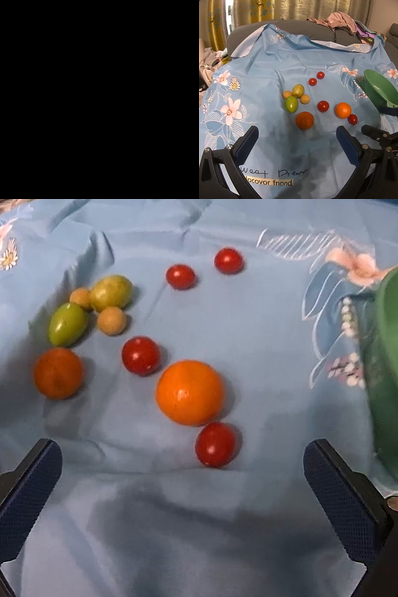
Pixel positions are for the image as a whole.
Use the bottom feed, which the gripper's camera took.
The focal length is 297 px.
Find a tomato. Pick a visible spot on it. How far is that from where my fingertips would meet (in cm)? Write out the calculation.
Where the fingertips would meet: pixel (185, 438), depth ≈ 12.9 cm
Tomato: pixel (216, 445), depth ≈ 17.5 cm
Ahead = object depth - fingertip depth = 17.5 - 12.9 = 4.6 cm
Right of the fingertips ≈ 1.9 cm
Down from the fingertips ≈ 1.8 cm
Distance = √(ahead² + right² + down²) = √(4.6² + 1.9² + 1.8²) = 5.3 cm
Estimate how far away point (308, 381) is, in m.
0.215
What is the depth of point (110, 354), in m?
0.253
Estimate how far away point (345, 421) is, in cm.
16.3
